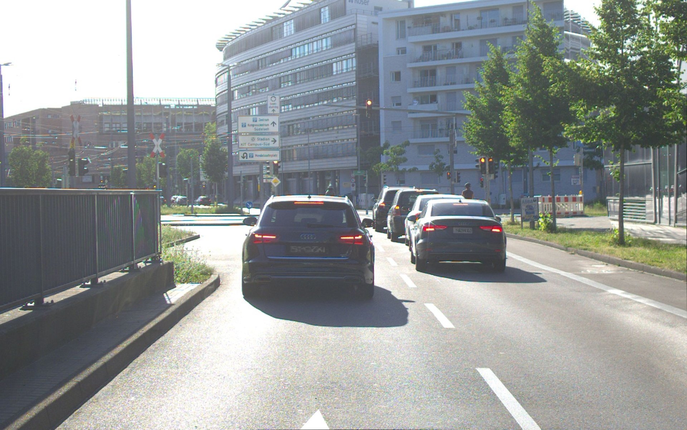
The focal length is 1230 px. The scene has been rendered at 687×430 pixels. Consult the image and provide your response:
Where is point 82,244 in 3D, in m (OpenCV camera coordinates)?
(-2.51, 0.33, 11.92)

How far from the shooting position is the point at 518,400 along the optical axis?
928 cm

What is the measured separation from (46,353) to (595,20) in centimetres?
2321

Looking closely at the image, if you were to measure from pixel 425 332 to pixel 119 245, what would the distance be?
3.59 metres

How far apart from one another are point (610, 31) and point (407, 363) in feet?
69.5

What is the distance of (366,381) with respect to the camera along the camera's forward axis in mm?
10016

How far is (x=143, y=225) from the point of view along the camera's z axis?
51.0 feet

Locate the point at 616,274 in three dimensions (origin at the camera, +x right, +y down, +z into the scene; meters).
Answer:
(5.35, 1.23, 23.79)

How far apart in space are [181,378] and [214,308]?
5.51 meters

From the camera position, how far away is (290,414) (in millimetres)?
8516

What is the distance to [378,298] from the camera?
1681 centimetres

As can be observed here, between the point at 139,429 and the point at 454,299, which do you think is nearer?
the point at 139,429

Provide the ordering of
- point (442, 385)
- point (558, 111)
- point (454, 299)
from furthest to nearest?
point (558, 111) > point (454, 299) > point (442, 385)

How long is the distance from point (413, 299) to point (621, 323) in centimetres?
383

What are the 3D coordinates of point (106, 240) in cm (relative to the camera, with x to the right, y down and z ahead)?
(-251, 32, 1313)

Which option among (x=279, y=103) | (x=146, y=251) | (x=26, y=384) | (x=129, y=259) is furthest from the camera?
(x=279, y=103)

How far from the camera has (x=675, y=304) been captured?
17184mm

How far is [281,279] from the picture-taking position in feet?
52.2

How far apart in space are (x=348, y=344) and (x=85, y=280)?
105 inches

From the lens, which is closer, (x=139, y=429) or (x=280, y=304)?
(x=139, y=429)

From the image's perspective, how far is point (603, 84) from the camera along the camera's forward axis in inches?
1168

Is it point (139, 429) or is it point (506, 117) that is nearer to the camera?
point (139, 429)

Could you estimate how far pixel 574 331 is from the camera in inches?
538
